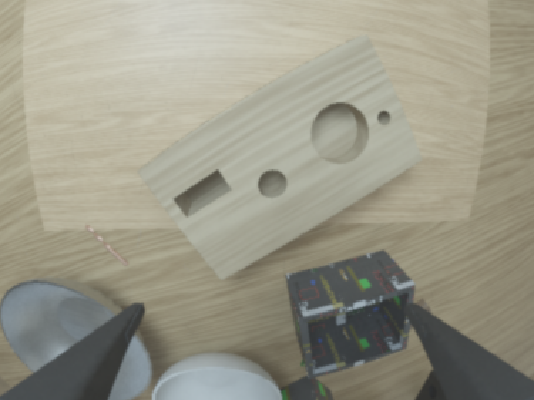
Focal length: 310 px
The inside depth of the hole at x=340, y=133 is 22 mm.
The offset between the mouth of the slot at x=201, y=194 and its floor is 35 mm.
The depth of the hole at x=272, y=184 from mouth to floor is 28 mm.
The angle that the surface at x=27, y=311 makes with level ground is 47 degrees.
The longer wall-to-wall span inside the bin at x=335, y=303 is 94 mm.
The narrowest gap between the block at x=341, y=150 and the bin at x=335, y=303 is 53 mm.
